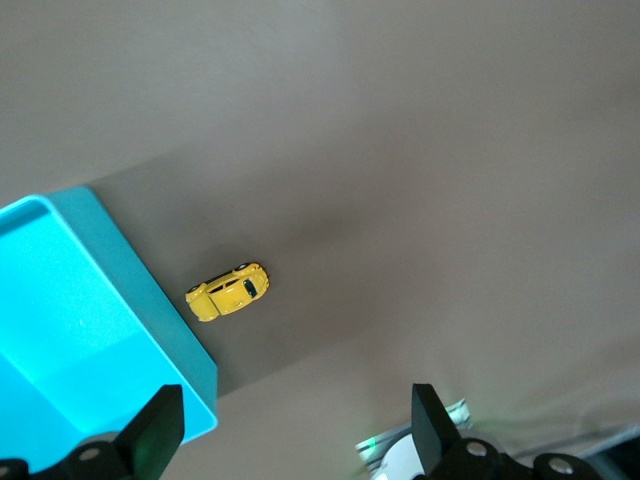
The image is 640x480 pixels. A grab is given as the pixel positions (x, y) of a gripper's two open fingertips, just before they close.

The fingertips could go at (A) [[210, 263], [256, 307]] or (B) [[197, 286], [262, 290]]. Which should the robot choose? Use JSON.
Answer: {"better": "A", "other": "slips"}

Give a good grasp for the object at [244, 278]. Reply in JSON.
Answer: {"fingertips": [[210, 264], [248, 310]]}

